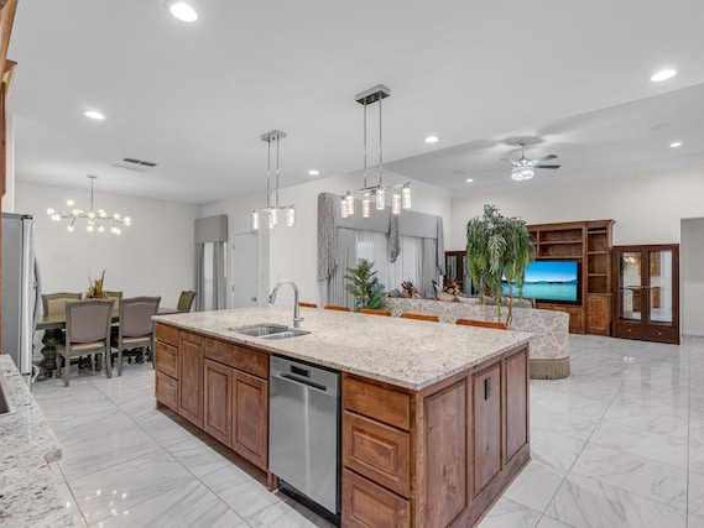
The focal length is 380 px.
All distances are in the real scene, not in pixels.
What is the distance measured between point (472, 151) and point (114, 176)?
5283mm

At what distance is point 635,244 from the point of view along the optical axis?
6.89 metres

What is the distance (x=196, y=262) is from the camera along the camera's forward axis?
804 centimetres

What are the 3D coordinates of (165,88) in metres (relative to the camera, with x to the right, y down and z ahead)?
(-1.36, -1.28, 2.77)

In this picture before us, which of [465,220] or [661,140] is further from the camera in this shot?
[465,220]

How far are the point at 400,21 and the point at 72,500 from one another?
319 centimetres

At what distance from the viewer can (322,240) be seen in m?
6.02

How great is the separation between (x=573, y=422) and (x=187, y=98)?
13.3ft

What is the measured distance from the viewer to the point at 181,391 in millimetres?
3023

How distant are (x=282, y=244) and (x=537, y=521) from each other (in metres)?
5.20

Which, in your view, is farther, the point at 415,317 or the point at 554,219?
the point at 554,219

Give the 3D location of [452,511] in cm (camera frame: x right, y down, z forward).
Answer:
(46, 114, 174)

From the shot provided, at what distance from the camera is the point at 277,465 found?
2147 mm

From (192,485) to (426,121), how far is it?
325 centimetres

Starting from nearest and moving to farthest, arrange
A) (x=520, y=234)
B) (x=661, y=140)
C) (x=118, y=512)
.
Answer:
(x=118, y=512)
(x=520, y=234)
(x=661, y=140)

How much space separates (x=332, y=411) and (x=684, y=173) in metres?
7.68

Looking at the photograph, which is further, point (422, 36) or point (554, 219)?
point (554, 219)

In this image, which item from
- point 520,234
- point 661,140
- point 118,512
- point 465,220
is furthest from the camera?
point 465,220

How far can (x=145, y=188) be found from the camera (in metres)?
6.29

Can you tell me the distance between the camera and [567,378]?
14.2ft

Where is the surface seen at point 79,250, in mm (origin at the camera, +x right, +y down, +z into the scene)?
(-4595, -229, 6457)

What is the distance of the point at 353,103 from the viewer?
9.85 ft

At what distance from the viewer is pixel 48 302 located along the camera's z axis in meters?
5.08
